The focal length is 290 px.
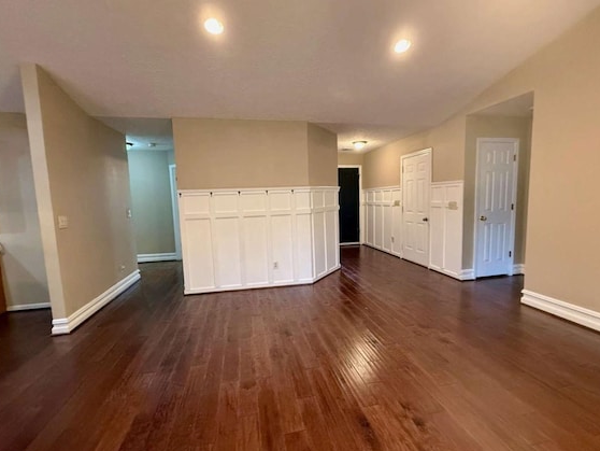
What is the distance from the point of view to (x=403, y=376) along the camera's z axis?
6.87ft

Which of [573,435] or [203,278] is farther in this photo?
[203,278]

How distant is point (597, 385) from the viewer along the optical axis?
194 centimetres

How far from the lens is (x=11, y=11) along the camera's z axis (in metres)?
2.25

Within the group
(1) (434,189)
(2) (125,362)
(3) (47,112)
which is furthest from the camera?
(1) (434,189)

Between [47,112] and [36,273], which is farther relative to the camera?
[36,273]

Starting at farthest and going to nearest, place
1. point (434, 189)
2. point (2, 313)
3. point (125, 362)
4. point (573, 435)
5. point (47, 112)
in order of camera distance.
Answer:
point (434, 189) > point (2, 313) > point (47, 112) > point (125, 362) > point (573, 435)

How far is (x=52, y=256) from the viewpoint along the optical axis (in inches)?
114

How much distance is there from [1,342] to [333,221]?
422cm

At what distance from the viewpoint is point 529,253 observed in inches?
132

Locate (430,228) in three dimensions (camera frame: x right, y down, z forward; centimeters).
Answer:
(225, 5, 502)

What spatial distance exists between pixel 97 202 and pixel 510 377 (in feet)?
15.3

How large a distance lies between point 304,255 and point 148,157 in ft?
13.8

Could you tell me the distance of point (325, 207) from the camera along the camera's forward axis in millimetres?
4733

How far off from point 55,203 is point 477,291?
197 inches

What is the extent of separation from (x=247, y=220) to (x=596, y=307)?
386cm

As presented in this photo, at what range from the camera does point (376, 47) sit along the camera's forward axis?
2.89 m

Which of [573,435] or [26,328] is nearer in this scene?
[573,435]

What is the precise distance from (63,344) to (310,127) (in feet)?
12.4

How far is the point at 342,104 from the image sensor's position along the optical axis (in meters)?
3.84

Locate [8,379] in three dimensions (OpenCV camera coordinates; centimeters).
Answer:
(-218, 115, 222)

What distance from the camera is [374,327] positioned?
9.47 feet

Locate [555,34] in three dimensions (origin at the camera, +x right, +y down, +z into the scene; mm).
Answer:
(2531, -1886, 2870)
